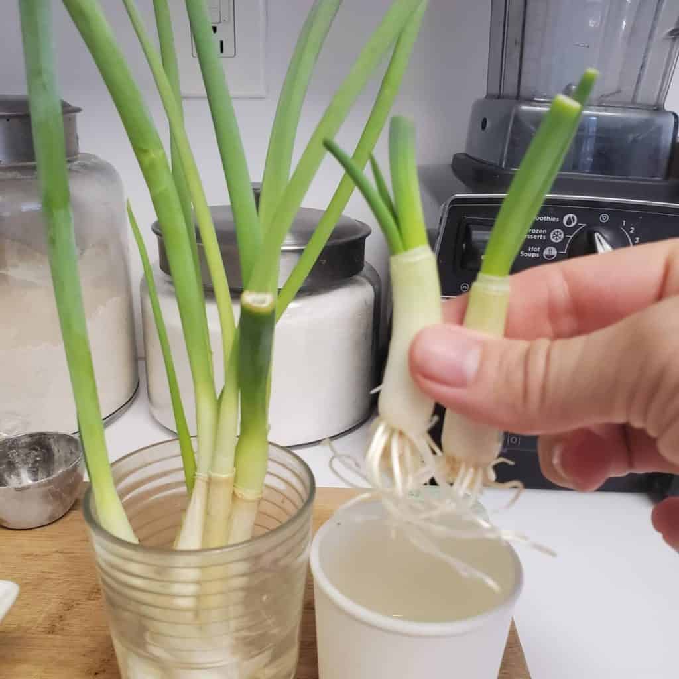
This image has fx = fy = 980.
Operator: Check whether the distance from the camera to the green onion leaf located at (166,358) exceeds 180 mm. Answer in JSON.
Robot: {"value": true}
Operator: I want to know how far the spot at pixel (513,447) is from the camera. Give it in mm. Answer in JSON.
Robot: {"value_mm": 488}
Operator: What is the depth value of the white canister located at (302,334) in mm? Answer in JSON.
Robot: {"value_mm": 491}
Operator: i need the depth for the spot at pixel (119,432)
Give it in mm. Answer in JSON.
Robot: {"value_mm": 548}
Operator: At what distance from the camera does the spot at pixel (121,564) appear in mm? Answer in JSON.
Robot: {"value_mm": 314}
Operator: Between the white canister located at (302,334) and the green onion leaf located at (166,358), what's the distance in mm? Answer in JSON.
Robot: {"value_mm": 147}
Operator: Are the camera and the spot at pixel (45,293) separated by more than 830 mm? Answer in JSON.
Robot: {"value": false}
Operator: Between the spot at pixel (45,293) and the spot at pixel (513,447), how far is it in mm? Answer in JSON.
Robot: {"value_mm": 247}
